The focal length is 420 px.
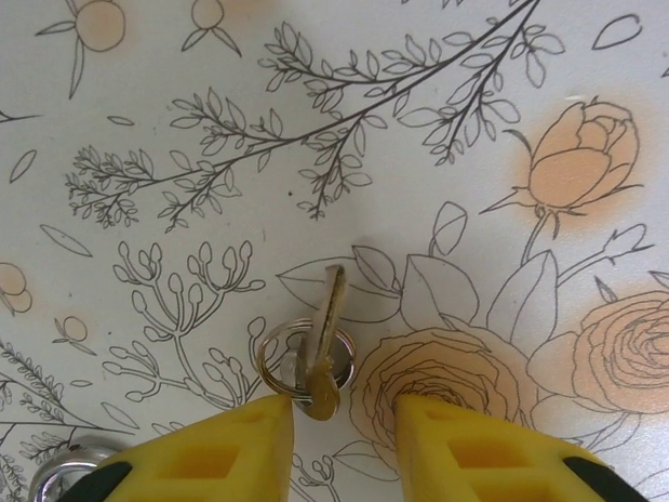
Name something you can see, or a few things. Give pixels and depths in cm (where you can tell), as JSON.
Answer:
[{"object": "brass key", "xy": [323, 340], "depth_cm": 8.9}, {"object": "steel ring", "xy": [273, 362]}]

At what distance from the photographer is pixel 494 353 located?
0.276ft

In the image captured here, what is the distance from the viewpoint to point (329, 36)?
0.074 metres

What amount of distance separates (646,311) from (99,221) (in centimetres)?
11.3

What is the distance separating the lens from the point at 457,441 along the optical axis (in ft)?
0.232

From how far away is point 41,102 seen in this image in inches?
3.51

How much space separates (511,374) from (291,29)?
3.10 inches

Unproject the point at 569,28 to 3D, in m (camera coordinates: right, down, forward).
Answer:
(0.037, -0.036, 0.066)

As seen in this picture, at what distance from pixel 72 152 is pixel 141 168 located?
17mm

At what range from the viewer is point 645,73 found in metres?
0.066

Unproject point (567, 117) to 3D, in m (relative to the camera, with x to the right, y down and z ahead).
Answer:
(0.039, -0.022, 0.070)

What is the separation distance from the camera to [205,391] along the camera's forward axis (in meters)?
0.102

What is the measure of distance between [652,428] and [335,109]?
0.088 metres

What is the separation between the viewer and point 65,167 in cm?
9.2

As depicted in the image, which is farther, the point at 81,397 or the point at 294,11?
the point at 81,397

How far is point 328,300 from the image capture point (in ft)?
0.289

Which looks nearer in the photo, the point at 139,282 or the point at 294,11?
the point at 294,11

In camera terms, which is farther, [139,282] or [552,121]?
[139,282]
